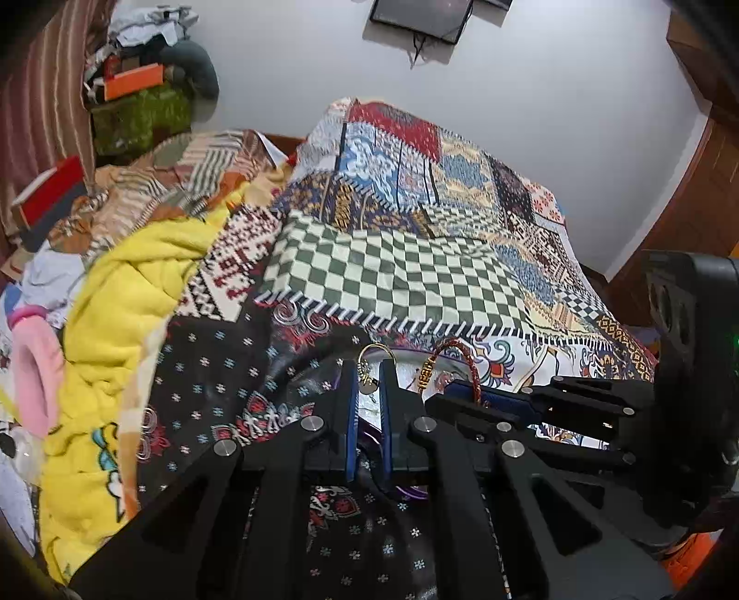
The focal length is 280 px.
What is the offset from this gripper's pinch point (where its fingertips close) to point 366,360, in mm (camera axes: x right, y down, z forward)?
(-2, 8, 57)

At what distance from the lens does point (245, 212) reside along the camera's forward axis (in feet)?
0.918

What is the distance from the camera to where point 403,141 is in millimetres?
565

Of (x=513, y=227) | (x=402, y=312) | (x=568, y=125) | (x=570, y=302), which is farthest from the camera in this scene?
(x=568, y=125)

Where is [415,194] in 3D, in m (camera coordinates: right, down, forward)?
(0.089, -0.201, 0.525)

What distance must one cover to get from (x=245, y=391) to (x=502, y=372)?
206 millimetres

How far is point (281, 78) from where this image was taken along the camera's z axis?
103.2 centimetres

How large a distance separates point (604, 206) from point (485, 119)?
3.526 feet

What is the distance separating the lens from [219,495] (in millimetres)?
48

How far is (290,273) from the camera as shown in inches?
8.49

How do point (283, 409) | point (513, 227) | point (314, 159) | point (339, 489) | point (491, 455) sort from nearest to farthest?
point (491, 455) → point (339, 489) → point (283, 409) → point (314, 159) → point (513, 227)

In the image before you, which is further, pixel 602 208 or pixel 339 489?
pixel 602 208

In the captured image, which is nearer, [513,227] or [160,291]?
[160,291]

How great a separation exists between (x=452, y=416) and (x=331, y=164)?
0.444 metres

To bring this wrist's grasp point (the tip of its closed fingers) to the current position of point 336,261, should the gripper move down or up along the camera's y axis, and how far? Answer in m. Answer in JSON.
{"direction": "up", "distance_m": 0.066}

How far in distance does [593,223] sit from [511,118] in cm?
100.0

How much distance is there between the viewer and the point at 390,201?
19.00 inches

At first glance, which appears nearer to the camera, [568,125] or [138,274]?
[138,274]

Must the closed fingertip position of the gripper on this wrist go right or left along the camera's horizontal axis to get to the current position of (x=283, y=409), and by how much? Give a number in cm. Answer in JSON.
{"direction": "left", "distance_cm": 5.6}

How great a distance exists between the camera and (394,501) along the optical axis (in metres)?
0.140

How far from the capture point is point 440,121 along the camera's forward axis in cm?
119.6

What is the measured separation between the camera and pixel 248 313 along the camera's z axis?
7.70 inches

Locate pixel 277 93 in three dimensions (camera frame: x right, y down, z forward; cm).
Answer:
(-46.3, -102.1, 109.3)

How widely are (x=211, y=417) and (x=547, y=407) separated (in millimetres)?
204

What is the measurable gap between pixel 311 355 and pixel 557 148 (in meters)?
1.720

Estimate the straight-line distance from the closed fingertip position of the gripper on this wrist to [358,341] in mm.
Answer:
86

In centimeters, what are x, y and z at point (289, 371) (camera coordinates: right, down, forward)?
(-5.3, 4.9, 17.8)
